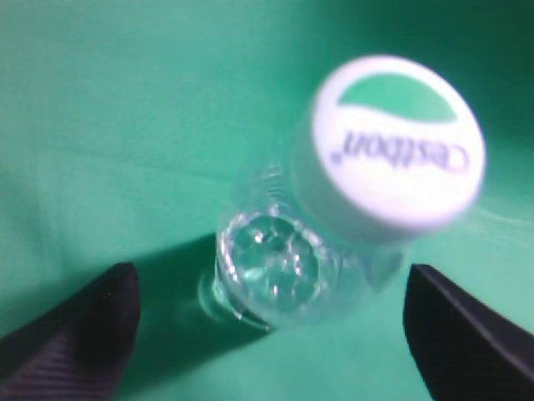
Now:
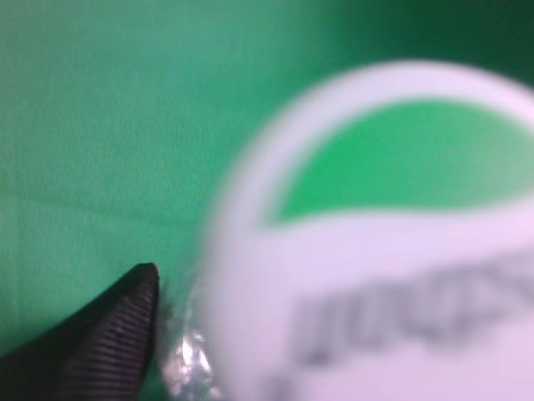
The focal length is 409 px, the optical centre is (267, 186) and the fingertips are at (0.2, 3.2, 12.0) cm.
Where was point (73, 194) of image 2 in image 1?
[99, 146]
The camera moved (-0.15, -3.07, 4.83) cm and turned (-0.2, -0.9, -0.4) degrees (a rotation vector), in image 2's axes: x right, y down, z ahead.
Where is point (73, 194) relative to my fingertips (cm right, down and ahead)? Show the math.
Same point in image 1: (99, 146)
Lens distortion: small
With the camera's turn undone = (99, 146) rotated by (0.2, 0.9, 0.4) degrees = (107, 144)
Parallax in y = 144 − 194 = -50 px
Pixels from centre = 144 − 186 = -42 px
Depth = (focal length × move down − pixels from centre × move ahead) ÷ parallax = (409 × (-3.07) − (-42) × 4.83) ÷ (-50) = (-1255.63 − (-202.86)) ÷ (-50) = -1052.77 ÷ (-50) = 21.1 cm
Right of the camera ≈ -9.9 cm
Down from the camera ≈ 0.4 cm
Offset = (right, down, depth) − fingertips = (-9.9, 0.4, 21.1) − (0.2, 3.2, 12.0) = (-10.1, -2.8, 9.1) cm
Between the fingers? no
